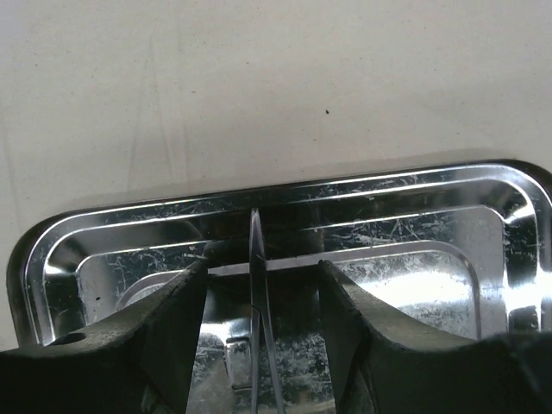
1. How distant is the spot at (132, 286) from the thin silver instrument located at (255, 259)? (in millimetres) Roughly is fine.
58
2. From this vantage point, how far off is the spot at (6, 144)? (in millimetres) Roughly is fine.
145
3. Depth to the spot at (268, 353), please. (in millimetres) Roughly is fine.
156
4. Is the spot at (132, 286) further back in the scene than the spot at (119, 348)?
Yep
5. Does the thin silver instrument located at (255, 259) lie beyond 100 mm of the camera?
Yep
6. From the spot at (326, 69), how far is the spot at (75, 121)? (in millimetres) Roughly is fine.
110
